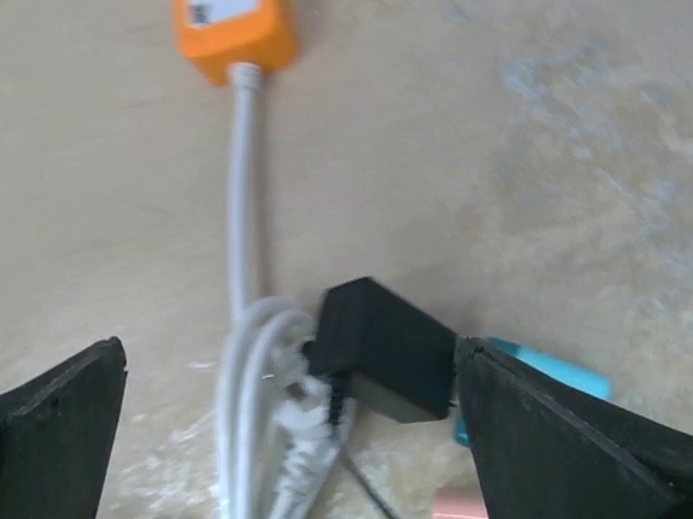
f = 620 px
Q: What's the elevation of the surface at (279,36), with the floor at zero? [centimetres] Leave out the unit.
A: 2.3
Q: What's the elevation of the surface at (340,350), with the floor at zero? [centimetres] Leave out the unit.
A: 6.6
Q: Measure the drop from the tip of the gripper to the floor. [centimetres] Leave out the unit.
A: 11.7
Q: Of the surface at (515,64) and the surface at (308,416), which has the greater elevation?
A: surface at (308,416)
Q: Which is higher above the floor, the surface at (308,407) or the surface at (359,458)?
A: surface at (308,407)
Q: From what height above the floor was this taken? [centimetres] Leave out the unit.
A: 26.1
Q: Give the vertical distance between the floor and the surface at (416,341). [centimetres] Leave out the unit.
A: 4.4
